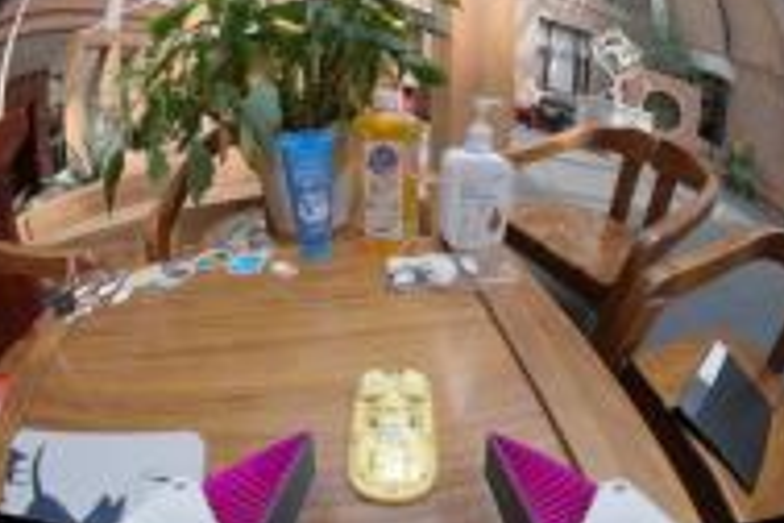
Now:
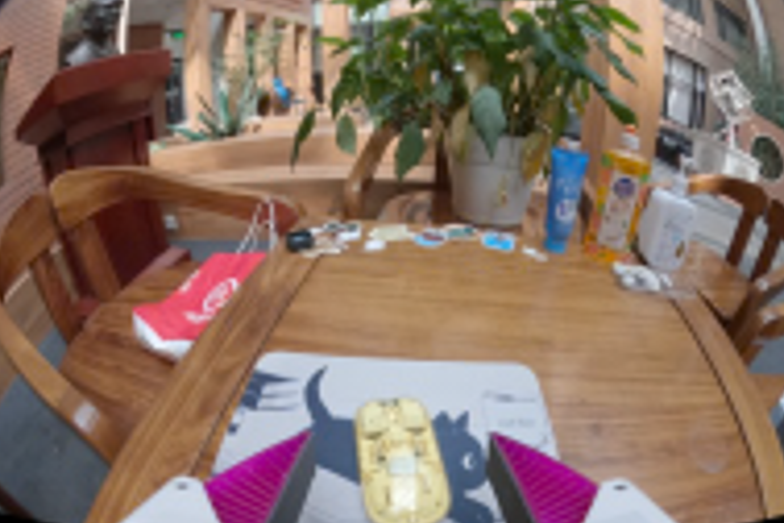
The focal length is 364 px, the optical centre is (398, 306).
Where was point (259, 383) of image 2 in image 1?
[13, 461]
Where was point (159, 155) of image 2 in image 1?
[36, 212]
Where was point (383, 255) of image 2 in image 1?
[127, 305]
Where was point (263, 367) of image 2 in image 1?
[16, 445]
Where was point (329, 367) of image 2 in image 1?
[47, 445]
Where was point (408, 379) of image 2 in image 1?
[90, 456]
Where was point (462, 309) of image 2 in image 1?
[163, 363]
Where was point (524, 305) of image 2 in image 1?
[234, 344]
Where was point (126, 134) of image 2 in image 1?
out of view
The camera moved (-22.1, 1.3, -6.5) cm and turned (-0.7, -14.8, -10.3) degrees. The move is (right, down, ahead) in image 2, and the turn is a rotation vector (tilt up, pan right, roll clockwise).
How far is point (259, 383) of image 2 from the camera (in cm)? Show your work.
Same point in image 1: (13, 461)
Lens distortion: too large to triangulate
Depth: about 30.4 cm
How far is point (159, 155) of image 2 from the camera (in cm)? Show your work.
Same point in image 1: (36, 212)
Lens distortion: too large to triangulate
Depth: about 201.0 cm
